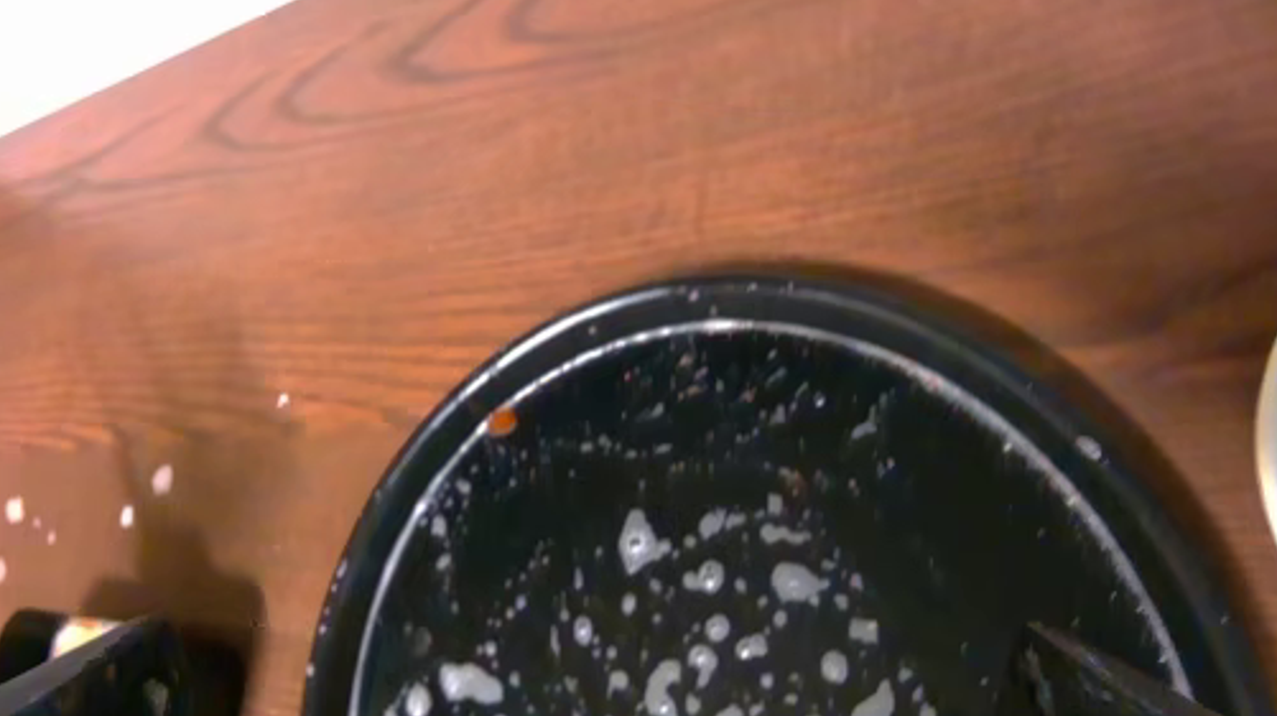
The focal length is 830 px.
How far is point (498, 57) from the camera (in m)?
0.484
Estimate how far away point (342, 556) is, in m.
0.398
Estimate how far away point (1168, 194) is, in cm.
28.2
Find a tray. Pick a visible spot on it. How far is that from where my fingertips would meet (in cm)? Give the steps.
Where the fingertips would meet: at (582, 692), depth ~ 9.5 cm
Tray: at (974, 546), depth ~ 27.8 cm
Forward = object depth - fingertip depth = 27.8 - 9.5 = 18.3 cm
Right of the fingertips ~ 13.2 cm
Down from the fingertips ~ 1.8 cm
Straight-line distance = sqrt(forward**2 + right**2 + down**2) = sqrt(18.3**2 + 13.2**2 + 1.8**2) = 22.6 cm
